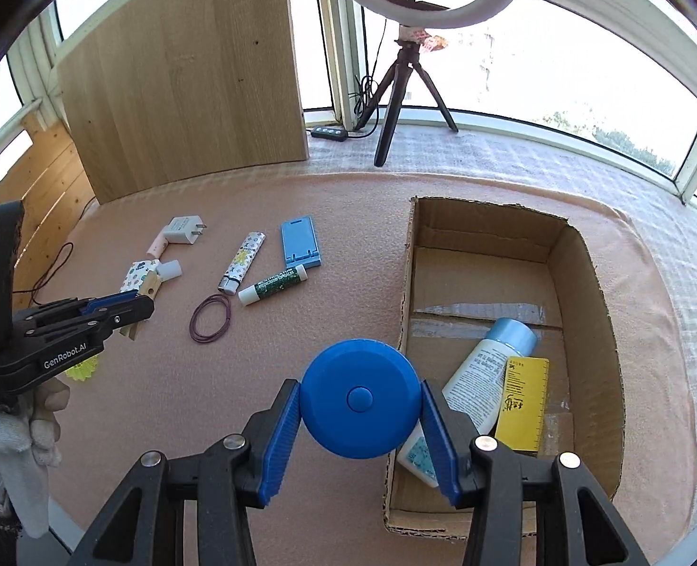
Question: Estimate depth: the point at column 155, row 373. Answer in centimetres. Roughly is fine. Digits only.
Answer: 25

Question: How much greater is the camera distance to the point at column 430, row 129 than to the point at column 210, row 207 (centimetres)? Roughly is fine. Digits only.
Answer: 7

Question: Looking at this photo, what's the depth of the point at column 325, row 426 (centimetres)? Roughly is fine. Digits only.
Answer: 10

